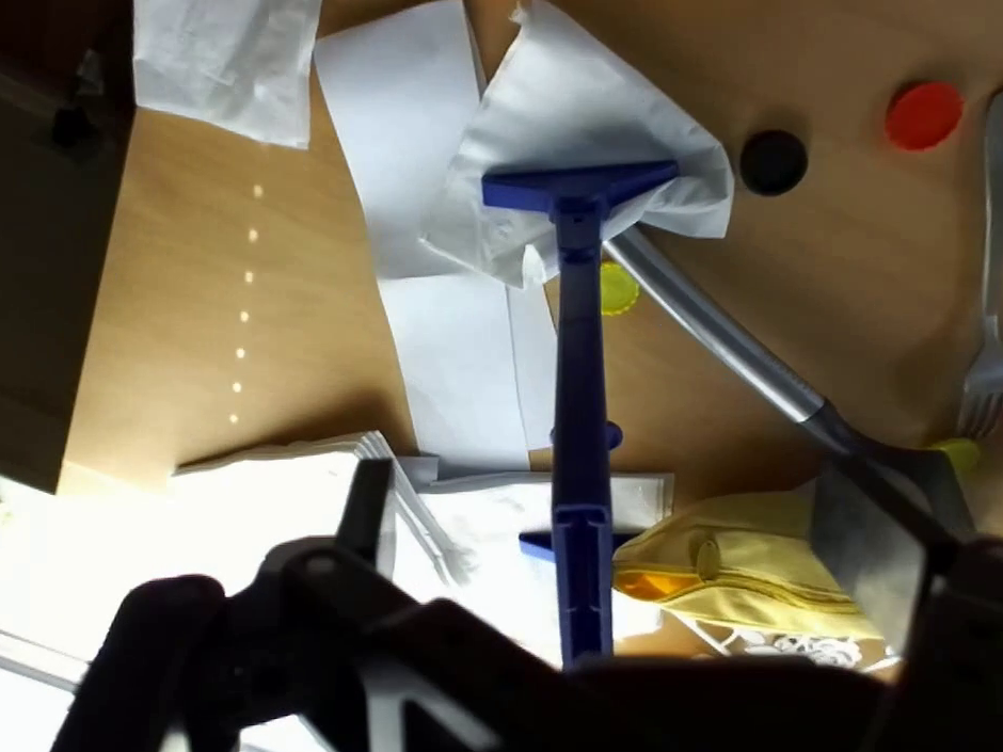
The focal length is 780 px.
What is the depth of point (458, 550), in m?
0.587
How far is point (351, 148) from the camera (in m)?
0.409
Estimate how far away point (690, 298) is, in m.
0.417
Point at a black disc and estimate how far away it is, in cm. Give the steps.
Position in the image: (771, 163)
Edges: (738, 163), (807, 163)
Size in pixels = 807 − 738 = 69 px
Physical size ≈ 3.2 cm
Depth = focal length × physical size ÷ size in pixels = 780 × 3.2 ÷ 69 = 36.2 cm
